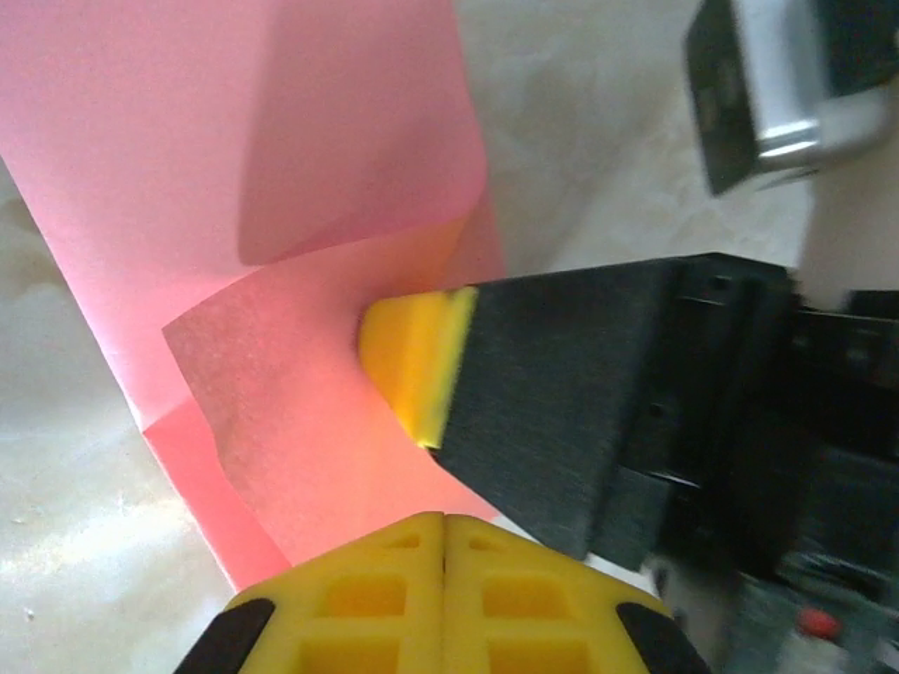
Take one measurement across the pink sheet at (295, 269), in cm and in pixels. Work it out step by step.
Actual size ≈ 9.9 cm
Edge pixels: (78, 301), (494, 241)
Apparent size = sqrt((494 - 78)^2 + (301 - 241)^2) = 420 px
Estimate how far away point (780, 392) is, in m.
0.097
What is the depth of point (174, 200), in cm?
10.8
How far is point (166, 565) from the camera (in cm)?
12.5
